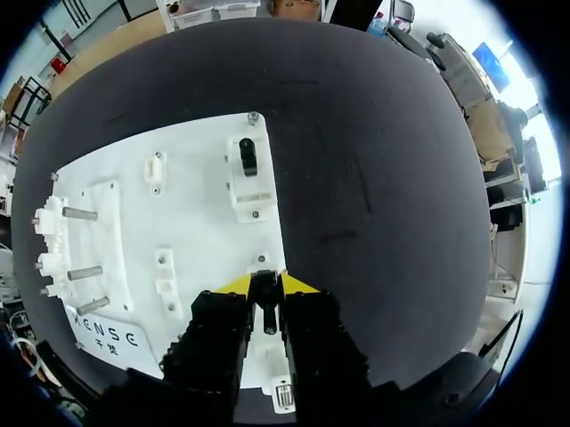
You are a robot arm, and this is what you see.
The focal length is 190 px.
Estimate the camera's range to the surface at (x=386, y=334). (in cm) The depth is 14.4 centimeters.
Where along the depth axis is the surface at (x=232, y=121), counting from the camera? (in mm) Depth: 145 millimeters.
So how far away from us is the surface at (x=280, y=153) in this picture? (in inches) The surface at (x=280, y=153) sits about 6.1 inches away.
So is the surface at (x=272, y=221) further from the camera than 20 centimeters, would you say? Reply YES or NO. NO
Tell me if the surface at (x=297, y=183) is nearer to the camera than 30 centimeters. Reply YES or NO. YES
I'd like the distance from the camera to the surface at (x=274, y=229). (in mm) Roughly 137 millimeters from the viewpoint.
